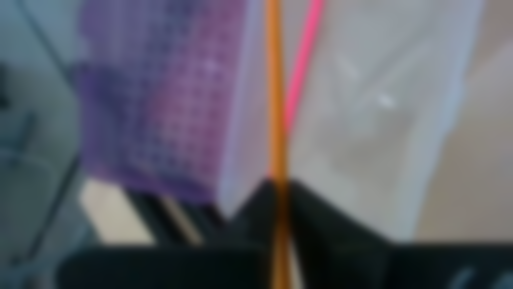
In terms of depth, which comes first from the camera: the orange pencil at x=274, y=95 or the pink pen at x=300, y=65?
The orange pencil
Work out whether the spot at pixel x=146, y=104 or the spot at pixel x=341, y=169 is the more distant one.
The spot at pixel x=146, y=104
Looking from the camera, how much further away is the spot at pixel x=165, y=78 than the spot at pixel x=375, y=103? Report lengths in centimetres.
5.7 centimetres
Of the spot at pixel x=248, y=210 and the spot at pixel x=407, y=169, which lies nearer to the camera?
The spot at pixel x=248, y=210
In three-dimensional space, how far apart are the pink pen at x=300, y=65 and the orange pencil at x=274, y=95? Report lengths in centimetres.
8.9 centimetres
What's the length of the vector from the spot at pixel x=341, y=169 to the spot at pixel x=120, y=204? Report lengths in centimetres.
26.4 centimetres
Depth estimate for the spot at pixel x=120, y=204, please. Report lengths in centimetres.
31.2 centimetres
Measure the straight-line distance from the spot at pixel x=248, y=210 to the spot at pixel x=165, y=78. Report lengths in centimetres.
19.3 centimetres
